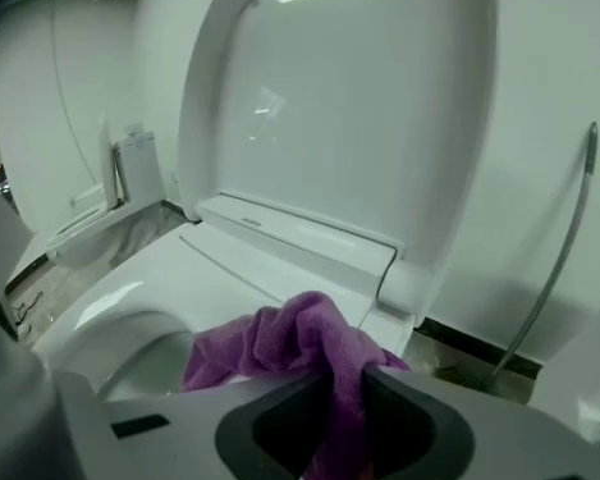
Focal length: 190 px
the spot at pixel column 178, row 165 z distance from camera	0.301 m
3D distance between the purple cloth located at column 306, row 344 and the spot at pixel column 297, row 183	0.182 m
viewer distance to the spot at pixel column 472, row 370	0.353 m
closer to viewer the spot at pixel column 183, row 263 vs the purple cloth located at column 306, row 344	The purple cloth located at column 306, row 344
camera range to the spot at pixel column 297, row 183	0.231 m
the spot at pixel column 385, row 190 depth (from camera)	0.165 m
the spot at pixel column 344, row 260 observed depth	0.170 m
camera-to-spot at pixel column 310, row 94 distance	0.189 m
